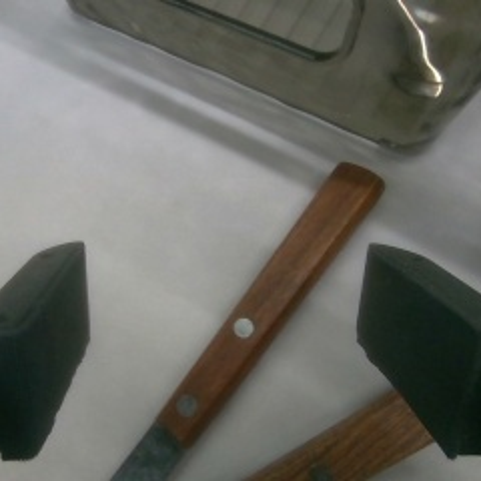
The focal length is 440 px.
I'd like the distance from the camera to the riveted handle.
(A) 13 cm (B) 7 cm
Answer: (A) 13 cm
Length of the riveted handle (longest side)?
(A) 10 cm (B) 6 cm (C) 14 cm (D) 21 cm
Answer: (A) 10 cm
